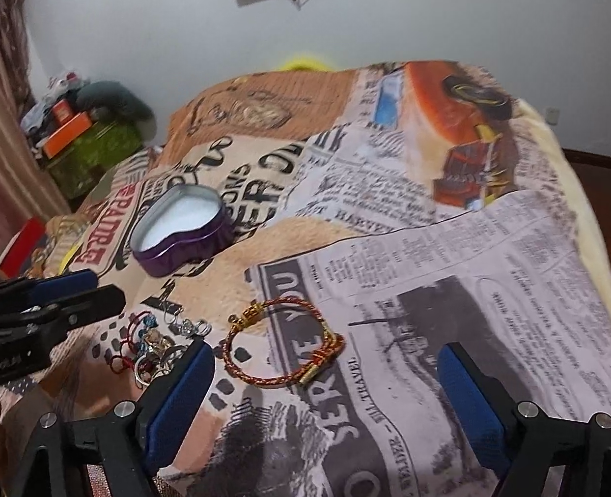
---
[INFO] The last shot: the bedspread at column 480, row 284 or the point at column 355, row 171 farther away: the point at column 355, row 171
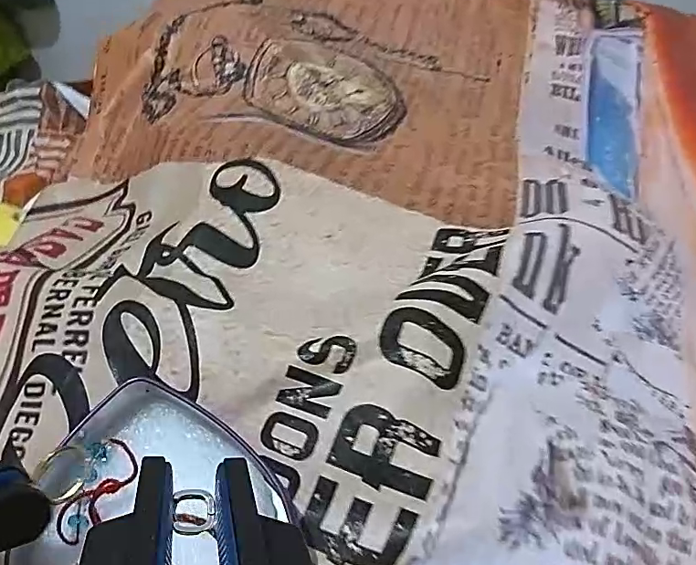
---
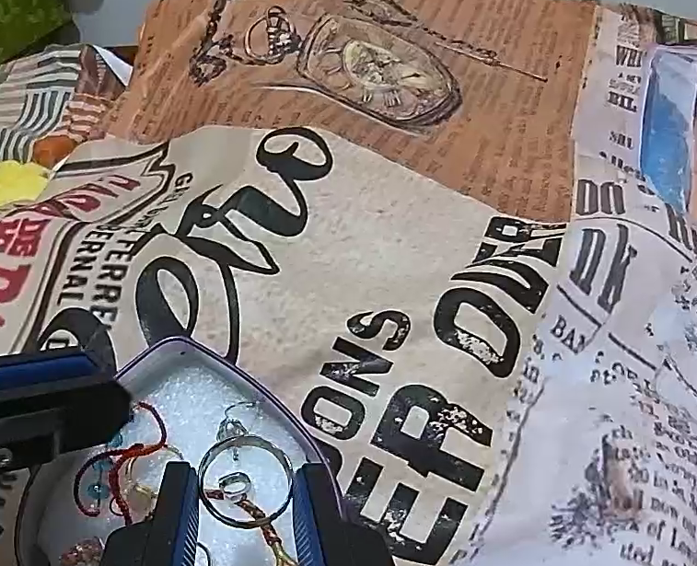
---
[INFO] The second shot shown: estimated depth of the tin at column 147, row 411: 0.200 meters
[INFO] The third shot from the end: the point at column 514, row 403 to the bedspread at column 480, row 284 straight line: 0.150 meters
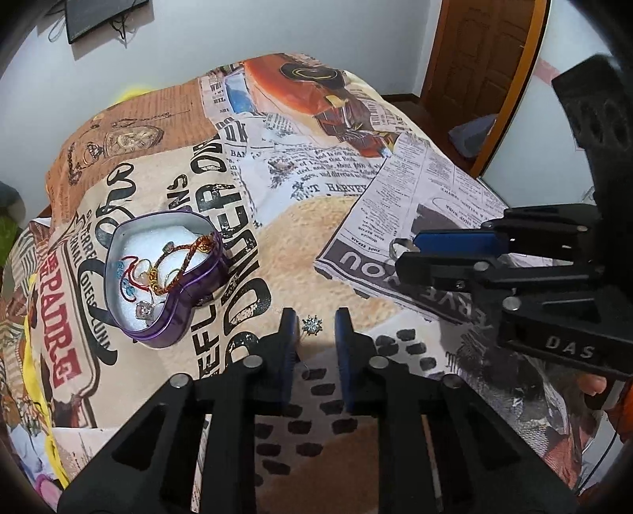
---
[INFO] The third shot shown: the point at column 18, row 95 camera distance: 0.807 meters
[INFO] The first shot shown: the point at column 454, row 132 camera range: 0.445 meters
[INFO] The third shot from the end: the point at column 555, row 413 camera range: 0.219 meters
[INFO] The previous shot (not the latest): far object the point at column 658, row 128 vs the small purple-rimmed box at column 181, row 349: the point at column 658, row 128
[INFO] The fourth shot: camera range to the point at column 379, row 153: 0.285 meters
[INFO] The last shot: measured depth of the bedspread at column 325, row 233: 0.170 meters
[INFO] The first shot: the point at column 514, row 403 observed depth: 0.062 meters
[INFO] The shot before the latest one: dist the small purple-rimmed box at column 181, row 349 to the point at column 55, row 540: 0.078 meters
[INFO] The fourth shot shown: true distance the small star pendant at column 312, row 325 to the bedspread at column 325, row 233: 0.069 meters
